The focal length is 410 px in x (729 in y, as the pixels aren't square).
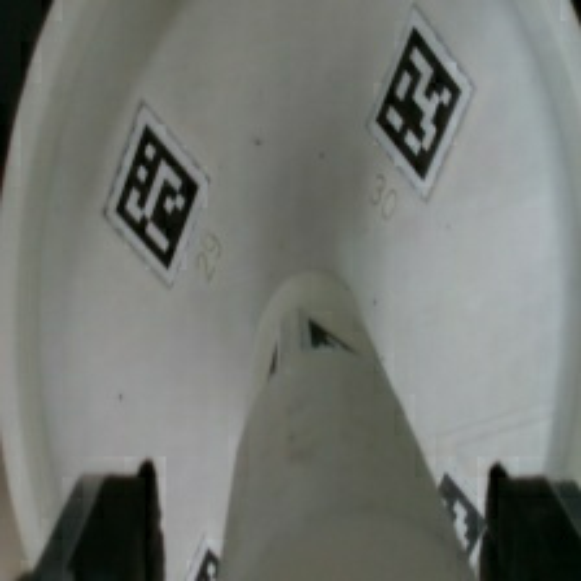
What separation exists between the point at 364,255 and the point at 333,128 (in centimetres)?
2.7

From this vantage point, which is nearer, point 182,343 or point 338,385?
point 338,385

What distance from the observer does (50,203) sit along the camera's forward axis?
0.444 ft

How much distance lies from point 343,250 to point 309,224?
0.013 meters

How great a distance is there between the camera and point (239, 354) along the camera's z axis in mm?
146

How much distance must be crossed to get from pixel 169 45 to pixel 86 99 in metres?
0.028

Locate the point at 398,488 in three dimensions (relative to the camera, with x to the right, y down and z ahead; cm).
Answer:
(1.5, 1.7, 6.0)

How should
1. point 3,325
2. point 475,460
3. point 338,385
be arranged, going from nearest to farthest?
point 338,385
point 3,325
point 475,460

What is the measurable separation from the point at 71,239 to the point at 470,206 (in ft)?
0.446

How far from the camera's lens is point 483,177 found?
139 millimetres

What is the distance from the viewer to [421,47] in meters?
0.134

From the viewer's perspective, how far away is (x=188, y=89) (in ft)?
0.442

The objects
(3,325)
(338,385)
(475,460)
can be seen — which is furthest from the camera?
(475,460)

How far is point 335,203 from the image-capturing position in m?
0.140

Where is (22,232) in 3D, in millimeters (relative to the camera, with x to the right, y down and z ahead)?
(-86, -10, 129)

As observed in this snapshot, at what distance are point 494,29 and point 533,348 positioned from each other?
64mm

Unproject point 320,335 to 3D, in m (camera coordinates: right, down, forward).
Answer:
(0.006, 0.007, 0.103)

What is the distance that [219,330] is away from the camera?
0.145 meters

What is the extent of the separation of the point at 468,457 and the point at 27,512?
6.12 inches

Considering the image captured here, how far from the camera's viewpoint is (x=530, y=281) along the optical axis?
144mm

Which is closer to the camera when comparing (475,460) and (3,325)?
(3,325)

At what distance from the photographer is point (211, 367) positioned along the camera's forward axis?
0.479ft

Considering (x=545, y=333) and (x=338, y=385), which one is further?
(x=545, y=333)
